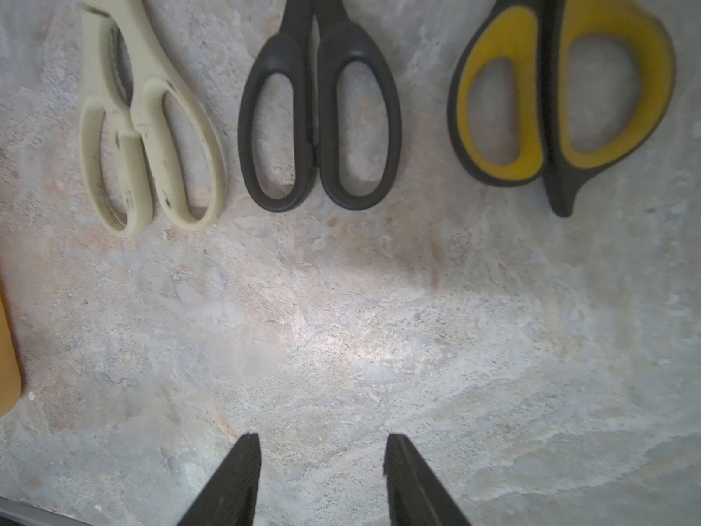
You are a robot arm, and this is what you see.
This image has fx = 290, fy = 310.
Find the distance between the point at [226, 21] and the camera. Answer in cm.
Its depth is about 13.0 centimetres.
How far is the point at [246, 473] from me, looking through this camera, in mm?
I'd say 73 millimetres.
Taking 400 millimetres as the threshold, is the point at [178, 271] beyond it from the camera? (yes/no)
No.
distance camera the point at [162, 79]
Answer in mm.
That's 136 millimetres.
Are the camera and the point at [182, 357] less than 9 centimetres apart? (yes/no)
No.
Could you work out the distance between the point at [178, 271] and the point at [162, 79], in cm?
Straight line: 9.1 centimetres.
